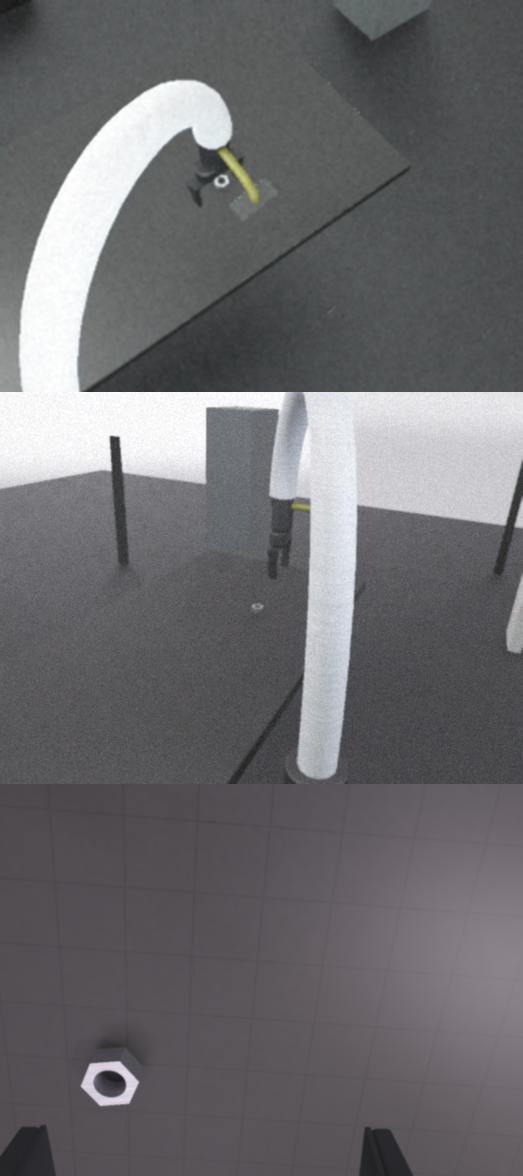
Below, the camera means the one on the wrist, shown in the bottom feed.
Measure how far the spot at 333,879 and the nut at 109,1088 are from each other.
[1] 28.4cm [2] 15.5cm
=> 2
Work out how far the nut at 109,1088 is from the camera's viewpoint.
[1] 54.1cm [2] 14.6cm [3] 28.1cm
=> 3
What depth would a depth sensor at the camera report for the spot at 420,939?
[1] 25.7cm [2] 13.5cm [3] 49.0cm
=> 1
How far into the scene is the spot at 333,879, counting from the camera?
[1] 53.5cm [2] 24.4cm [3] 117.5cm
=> 2
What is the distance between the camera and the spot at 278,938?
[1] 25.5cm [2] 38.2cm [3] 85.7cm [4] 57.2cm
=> 1
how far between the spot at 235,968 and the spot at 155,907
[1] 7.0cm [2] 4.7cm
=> 2
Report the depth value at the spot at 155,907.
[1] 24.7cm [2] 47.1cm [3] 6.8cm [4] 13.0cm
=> 1
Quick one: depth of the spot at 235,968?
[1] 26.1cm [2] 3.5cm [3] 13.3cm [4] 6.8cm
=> 1
